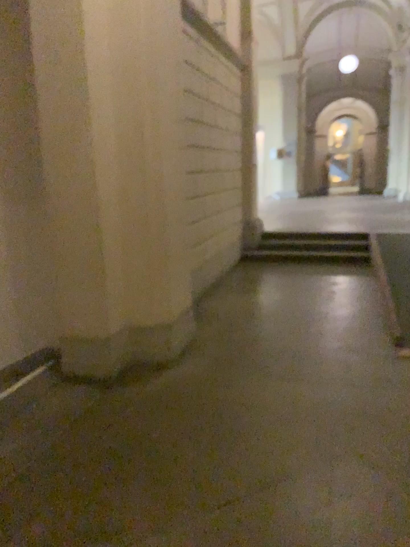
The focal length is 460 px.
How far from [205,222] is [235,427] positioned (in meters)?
2.28

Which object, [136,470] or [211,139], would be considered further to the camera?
[211,139]

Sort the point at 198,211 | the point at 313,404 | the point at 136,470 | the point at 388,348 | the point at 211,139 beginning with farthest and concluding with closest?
the point at 211,139
the point at 198,211
the point at 388,348
the point at 313,404
the point at 136,470

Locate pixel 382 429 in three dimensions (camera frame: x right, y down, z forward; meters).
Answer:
(1.02, 0.93, 2.66)

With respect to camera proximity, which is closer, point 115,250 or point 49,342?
point 115,250

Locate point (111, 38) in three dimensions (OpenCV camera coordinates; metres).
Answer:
(-0.63, -1.54, 3.11)

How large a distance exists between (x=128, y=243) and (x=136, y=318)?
0.57 meters

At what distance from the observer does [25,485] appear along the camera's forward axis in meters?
2.25

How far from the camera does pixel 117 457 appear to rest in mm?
2443

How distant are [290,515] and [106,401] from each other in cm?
145

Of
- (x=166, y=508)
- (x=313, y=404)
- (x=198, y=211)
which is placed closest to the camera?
(x=166, y=508)

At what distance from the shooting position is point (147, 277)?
136 inches

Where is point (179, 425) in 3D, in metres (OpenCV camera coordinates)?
(-0.15, 0.93, 2.74)

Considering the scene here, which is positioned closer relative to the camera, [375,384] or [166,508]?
[166,508]

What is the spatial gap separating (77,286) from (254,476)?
176 cm

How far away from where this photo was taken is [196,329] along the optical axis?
14.0 ft

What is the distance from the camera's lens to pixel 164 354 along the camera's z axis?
3.56 metres

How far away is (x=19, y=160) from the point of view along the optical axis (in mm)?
3568

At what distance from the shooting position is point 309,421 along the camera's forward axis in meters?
2.75

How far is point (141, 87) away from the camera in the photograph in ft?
10.6

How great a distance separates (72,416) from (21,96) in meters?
2.37

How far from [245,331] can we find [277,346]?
0.45m

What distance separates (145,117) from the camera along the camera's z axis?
3264 mm
